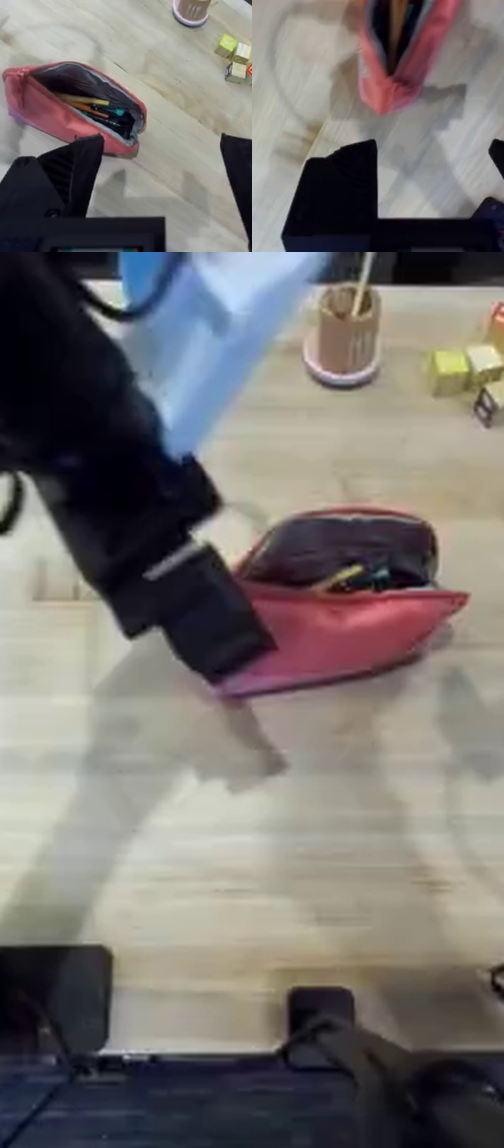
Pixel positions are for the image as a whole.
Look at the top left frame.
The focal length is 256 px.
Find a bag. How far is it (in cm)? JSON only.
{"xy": [46, 111], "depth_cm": 36.6}
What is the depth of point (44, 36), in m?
0.473
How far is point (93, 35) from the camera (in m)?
0.494
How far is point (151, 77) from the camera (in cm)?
49.7
